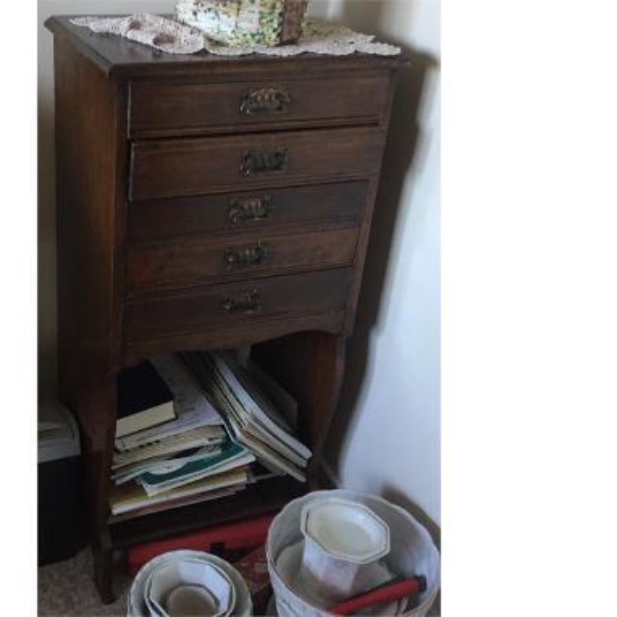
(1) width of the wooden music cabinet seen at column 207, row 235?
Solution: Looks like 0.45 m.
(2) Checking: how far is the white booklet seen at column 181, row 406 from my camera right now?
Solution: Close to 2.02 m.
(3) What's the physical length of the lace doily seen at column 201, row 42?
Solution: It's about 0.47 m long.
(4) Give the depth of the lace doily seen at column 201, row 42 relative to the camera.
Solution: Its depth is about 1.68 m.
